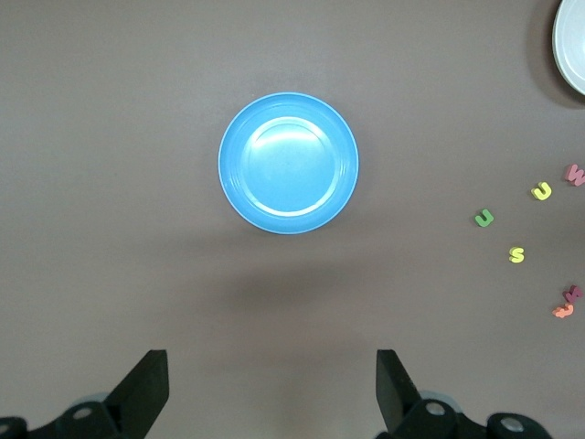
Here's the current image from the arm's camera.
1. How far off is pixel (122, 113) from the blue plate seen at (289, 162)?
Somewhere around 24.4 centimeters.
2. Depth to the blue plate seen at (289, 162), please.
The camera is 51.4 centimeters from the blue plate seen at (289, 162).
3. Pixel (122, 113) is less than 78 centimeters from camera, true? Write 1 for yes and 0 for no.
1
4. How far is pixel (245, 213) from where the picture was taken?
51.3 centimeters, roughly.
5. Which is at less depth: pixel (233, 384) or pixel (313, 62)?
It's pixel (313, 62).
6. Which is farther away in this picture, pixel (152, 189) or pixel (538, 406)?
Pixel (538, 406) is farther.
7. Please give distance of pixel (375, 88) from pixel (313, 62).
About 9.5 centimeters apart.
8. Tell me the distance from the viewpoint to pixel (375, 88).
Maybe 50.8 centimeters.
